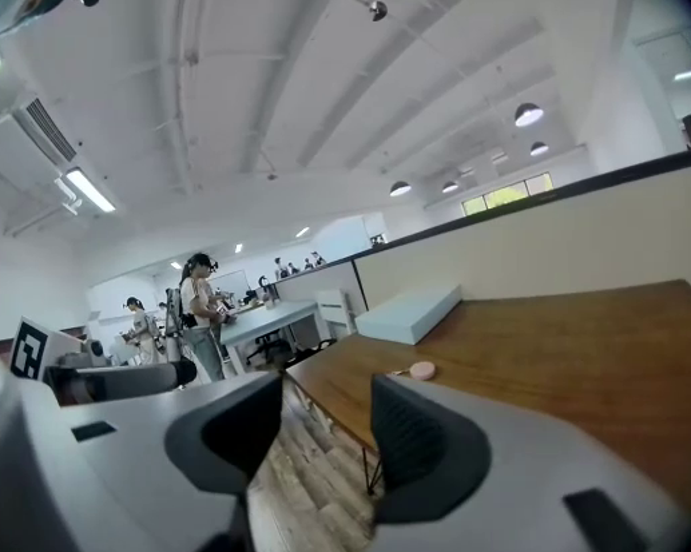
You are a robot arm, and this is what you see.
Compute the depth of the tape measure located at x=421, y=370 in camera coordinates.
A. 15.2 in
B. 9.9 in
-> A. 15.2 in
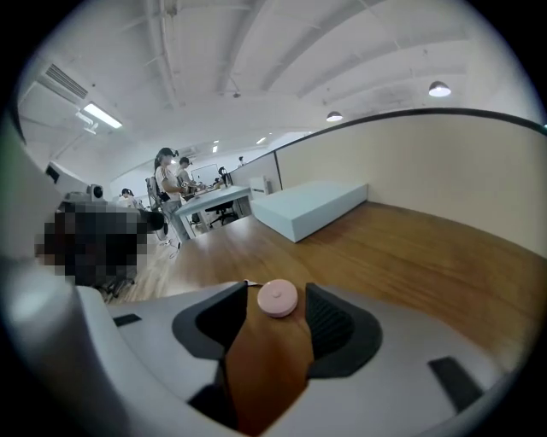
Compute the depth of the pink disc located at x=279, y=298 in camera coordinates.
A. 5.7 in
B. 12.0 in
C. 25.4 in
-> A. 5.7 in
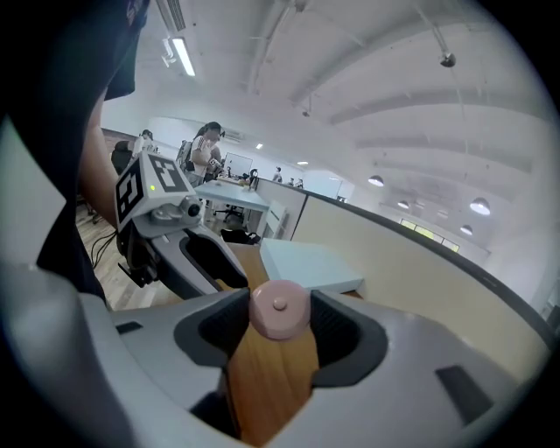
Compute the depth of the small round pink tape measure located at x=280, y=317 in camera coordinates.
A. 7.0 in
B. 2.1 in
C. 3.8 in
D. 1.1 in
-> C. 3.8 in
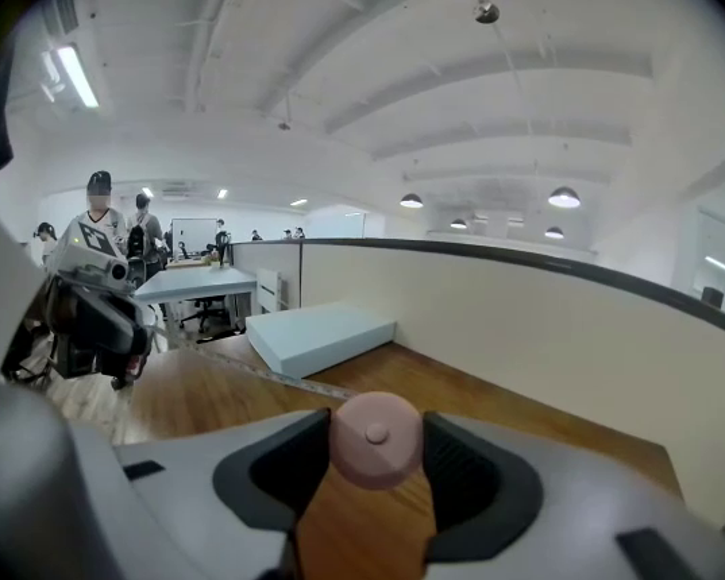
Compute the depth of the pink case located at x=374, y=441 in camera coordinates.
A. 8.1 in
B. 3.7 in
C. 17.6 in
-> B. 3.7 in
